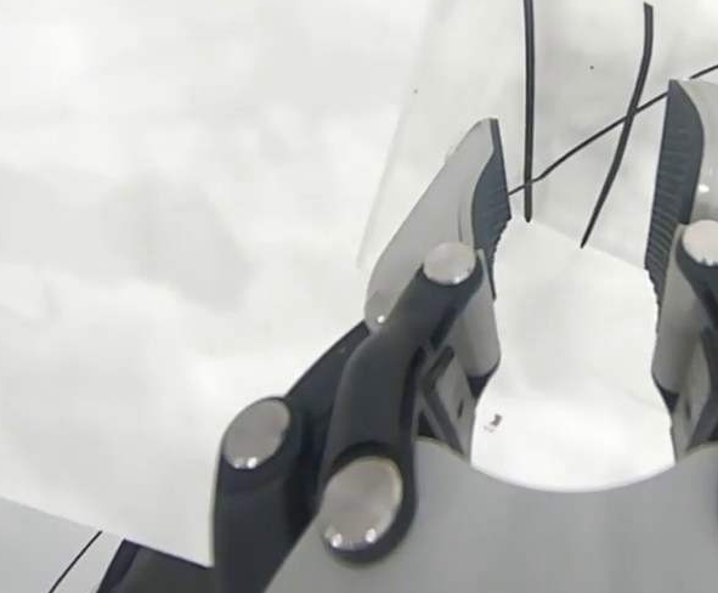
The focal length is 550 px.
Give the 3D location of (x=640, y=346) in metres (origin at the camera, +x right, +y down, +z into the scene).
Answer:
(0.091, 0.021, 0.176)

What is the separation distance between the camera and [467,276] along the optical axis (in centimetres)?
8.6

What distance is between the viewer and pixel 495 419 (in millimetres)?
234

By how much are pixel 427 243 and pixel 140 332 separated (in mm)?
224

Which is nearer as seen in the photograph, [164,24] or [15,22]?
[164,24]

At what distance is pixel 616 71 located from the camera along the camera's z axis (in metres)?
0.12

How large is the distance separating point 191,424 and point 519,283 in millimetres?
195

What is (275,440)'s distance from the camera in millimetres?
85

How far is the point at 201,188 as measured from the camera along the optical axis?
222 mm

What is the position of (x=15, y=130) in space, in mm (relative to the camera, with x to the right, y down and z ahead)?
(-117, -65, 245)

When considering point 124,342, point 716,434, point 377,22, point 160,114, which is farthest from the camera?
point 124,342

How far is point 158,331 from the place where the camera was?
290 millimetres

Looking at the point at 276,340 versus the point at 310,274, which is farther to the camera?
the point at 276,340

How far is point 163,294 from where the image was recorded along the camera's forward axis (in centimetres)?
27.2

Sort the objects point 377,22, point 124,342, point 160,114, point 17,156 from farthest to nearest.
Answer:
point 124,342, point 17,156, point 160,114, point 377,22

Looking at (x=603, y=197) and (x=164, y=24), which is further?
(x=164, y=24)

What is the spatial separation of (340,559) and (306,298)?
16.8cm

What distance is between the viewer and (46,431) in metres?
0.39

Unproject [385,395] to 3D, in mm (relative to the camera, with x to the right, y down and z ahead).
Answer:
(4, 12, 78)

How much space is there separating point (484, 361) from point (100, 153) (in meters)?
0.19

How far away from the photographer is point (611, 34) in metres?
0.11

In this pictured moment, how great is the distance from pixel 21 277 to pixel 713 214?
0.978ft

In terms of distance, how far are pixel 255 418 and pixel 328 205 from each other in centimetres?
11.9
